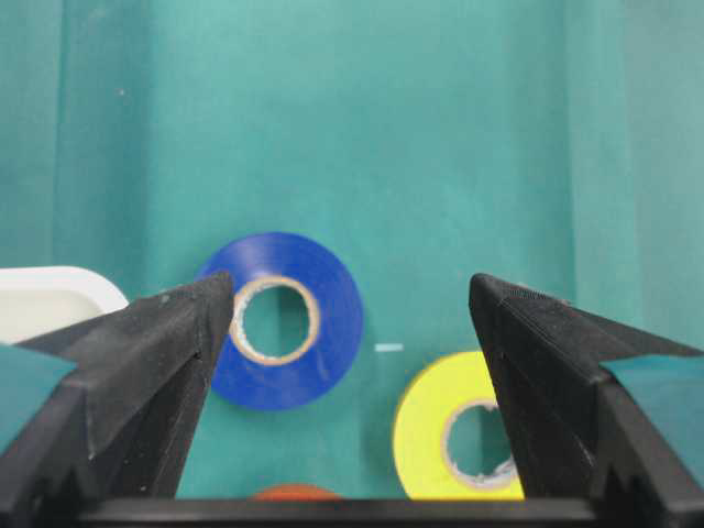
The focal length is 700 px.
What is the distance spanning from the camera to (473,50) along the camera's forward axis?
331mm

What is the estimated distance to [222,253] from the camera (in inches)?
11.76

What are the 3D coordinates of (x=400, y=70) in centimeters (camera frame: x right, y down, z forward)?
(2.9, -8.9, 33.0)

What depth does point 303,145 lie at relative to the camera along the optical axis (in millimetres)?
326

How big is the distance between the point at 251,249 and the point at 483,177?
0.366 ft

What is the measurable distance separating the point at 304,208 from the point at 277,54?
76mm

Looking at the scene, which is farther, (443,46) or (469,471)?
(443,46)

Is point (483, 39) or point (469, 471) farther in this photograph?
point (483, 39)

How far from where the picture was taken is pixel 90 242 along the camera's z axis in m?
0.322

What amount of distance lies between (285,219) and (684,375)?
0.248m

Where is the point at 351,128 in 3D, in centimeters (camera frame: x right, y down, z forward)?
(0.5, -6.1, 32.7)

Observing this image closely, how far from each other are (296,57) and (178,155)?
0.072 m

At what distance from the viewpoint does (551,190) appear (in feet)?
1.054

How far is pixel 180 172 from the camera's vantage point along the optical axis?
1.067 feet

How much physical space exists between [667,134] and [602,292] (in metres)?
0.081

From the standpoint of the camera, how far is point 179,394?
5.05 inches

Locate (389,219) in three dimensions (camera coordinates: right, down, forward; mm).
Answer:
(23, -18, 320)

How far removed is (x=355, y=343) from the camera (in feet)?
0.963

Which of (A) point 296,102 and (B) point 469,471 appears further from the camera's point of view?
(A) point 296,102

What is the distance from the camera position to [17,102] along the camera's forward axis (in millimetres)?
336

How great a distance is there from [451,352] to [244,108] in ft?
0.485
